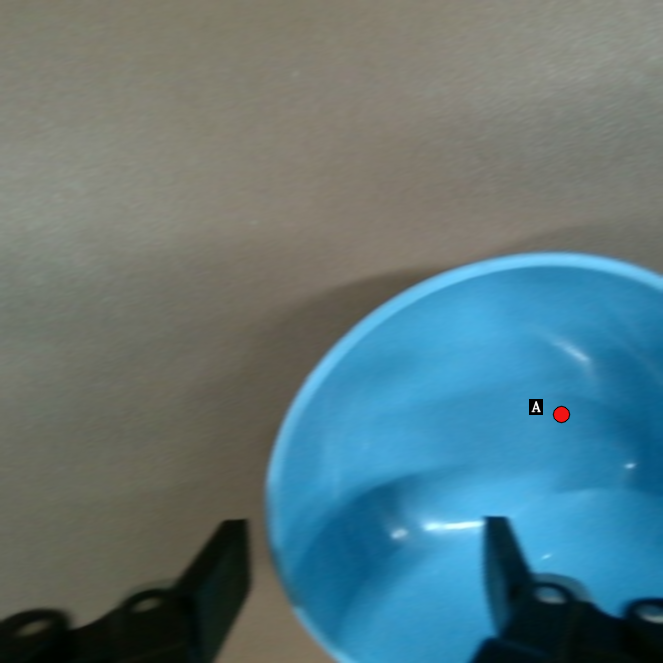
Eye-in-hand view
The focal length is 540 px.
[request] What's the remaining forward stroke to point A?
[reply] ~19 mm
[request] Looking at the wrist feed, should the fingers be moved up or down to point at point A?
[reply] Up
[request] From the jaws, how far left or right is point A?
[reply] Right by 64 mm
